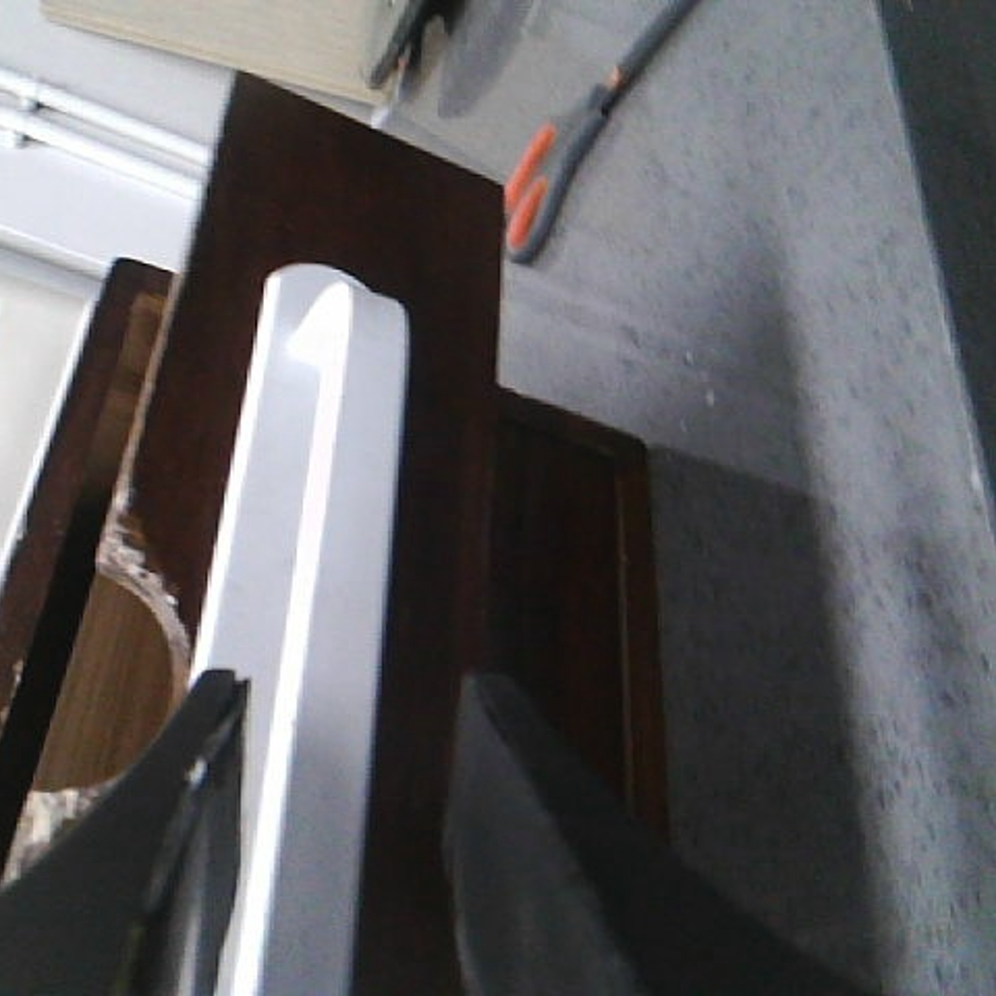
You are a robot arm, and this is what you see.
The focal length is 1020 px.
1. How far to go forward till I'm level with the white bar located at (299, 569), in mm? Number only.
51
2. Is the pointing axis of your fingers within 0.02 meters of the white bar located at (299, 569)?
Yes.
